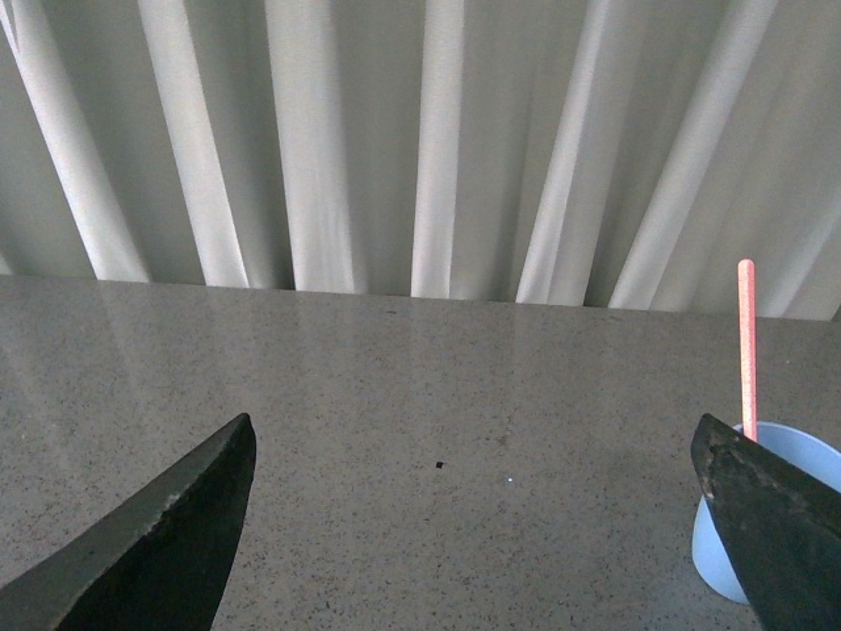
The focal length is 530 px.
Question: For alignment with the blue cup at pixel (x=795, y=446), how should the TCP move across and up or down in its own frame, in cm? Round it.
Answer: right by 23 centimetres / down by 17 centimetres

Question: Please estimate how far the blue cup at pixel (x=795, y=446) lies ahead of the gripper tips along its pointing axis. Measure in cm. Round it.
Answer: 17 centimetres

